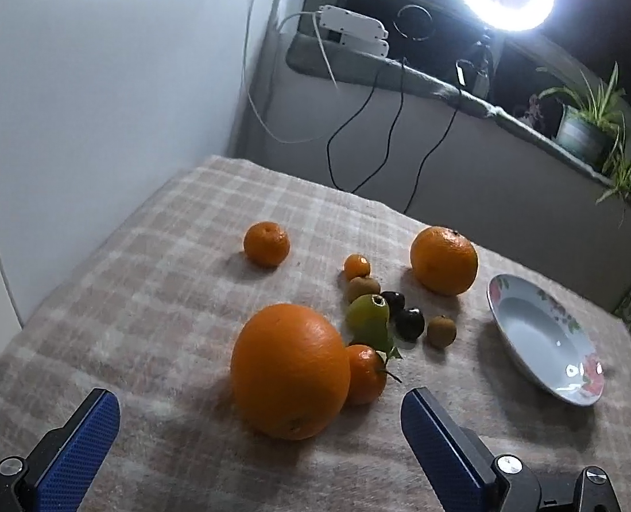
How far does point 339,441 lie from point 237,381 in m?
0.075

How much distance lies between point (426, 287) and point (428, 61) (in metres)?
1.314

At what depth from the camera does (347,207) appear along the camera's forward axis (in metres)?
0.445

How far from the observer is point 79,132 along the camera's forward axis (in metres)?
0.207

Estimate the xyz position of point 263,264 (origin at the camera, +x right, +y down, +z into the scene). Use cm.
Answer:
(-4.3, 0.7, 29.5)

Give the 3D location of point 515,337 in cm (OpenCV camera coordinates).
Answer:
(21.6, 7.9, 32.5)

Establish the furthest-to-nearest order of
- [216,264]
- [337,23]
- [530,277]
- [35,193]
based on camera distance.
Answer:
1. [337,23]
2. [530,277]
3. [216,264]
4. [35,193]

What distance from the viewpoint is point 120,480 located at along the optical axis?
12.8 centimetres

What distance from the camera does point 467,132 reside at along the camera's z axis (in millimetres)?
658

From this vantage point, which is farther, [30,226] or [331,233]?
[331,233]

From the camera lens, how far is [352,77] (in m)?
0.626

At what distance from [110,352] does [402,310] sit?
226mm

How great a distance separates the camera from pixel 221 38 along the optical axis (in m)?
0.411

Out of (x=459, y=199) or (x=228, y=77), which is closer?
(x=228, y=77)

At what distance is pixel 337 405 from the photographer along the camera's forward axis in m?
0.166

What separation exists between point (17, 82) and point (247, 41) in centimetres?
47.0

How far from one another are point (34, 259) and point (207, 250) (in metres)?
0.147

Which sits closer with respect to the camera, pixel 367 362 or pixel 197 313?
pixel 367 362

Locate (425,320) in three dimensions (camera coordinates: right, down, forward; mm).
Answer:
(102, 56, 310)

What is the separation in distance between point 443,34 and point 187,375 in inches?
60.99

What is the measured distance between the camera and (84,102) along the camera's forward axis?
20.0cm

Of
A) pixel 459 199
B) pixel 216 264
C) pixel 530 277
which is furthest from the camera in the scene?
pixel 459 199

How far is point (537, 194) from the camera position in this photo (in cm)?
70.2
